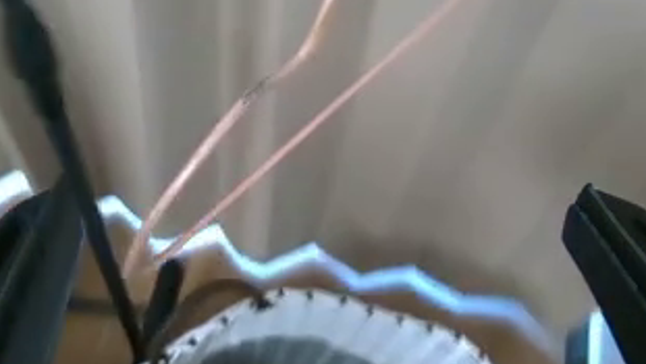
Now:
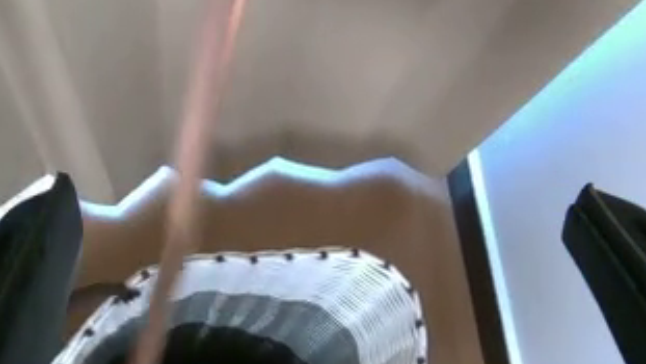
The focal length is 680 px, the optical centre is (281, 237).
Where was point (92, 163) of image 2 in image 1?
[261, 223]
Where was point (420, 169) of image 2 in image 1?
[540, 320]
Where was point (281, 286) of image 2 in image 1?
[384, 353]
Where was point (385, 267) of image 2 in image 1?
[479, 356]
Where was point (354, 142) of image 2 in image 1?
[484, 272]
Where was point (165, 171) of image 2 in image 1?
[313, 247]
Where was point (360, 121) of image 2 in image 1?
[495, 257]
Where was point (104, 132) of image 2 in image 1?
[277, 198]
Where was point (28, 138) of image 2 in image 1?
[217, 186]
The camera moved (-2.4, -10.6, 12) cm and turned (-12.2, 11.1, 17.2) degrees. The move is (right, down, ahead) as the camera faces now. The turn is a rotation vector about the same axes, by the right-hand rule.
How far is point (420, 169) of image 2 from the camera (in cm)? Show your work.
Same point in image 1: (540, 320)
Lens distortion: small
With the camera's turn undone = (540, 320) rotated by (12.2, -11.1, -17.2) degrees = (392, 118)
Parallax in y = 118 - 169 = -51 px
Pixels from centre = 118 - 237 = -119 px
Depth = (focal length * move down - pixels from centre * move ahead) / parallax = (680 * (-10.6) - (-119) * 12) / (-51) = (-7208 - (-1428)) / (-51) = -5780 / (-51) = 113.3 cm
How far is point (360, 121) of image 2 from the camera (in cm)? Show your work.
Same point in image 1: (495, 257)
Lens distortion: small
With the camera's turn undone = (495, 257) rotated by (12.2, -11.1, -17.2) degrees = (337, 70)
Parallax in y = 70 - 121 = -51 px
Pixels from centre = 70 - 237 = -167 px
Depth = (focal length * move down - pixels from centre * move ahead) / parallax = (680 * (-10.6) - (-167) * 12) / (-51) = (-7208 - (-2004)) / (-51) = -5204 / (-51) = 102.0 cm
